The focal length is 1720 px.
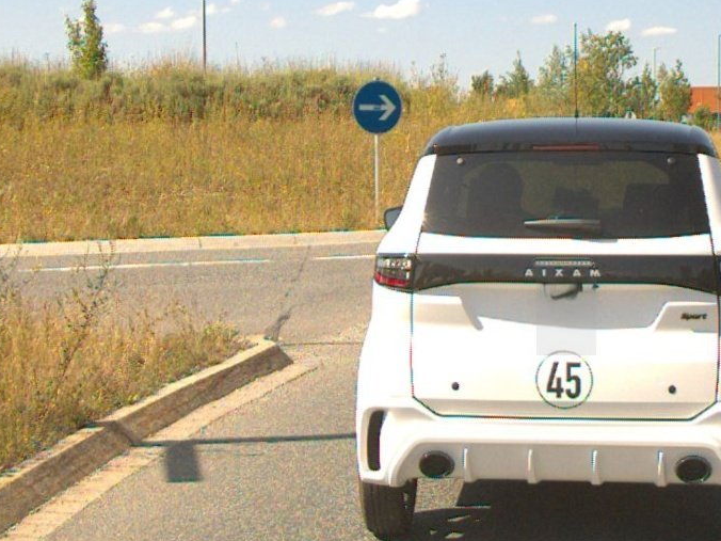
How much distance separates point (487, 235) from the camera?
6000 mm

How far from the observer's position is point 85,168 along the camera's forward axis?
70.4 ft

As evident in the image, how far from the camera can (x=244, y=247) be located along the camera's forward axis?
17564 millimetres

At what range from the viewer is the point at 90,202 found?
19.0m

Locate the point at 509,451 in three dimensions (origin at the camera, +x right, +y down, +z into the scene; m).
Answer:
(0.51, 0.59, 5.97)

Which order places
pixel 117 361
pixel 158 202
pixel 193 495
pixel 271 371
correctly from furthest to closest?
pixel 158 202
pixel 271 371
pixel 117 361
pixel 193 495

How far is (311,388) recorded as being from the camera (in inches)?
365

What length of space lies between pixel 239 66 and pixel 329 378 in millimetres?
16869

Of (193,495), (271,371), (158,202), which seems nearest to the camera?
(193,495)

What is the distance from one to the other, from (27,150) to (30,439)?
15010 millimetres

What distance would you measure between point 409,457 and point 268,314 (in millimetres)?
6461

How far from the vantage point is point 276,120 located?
25.0 metres

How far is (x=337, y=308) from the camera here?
12699 millimetres

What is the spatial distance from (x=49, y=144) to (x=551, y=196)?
1732cm

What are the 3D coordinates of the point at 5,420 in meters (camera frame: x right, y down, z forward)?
(-1.47, 0.59, 7.28)

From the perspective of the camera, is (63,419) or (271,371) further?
(271,371)

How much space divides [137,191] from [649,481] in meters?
15.3

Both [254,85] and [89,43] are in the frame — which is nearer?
[254,85]

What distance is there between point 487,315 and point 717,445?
2.90 feet

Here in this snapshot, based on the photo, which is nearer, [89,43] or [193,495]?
[193,495]

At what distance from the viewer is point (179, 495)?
706cm

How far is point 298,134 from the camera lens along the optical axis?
2398 cm

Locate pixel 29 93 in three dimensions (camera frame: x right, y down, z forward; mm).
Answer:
(-4811, -2454, 25053)
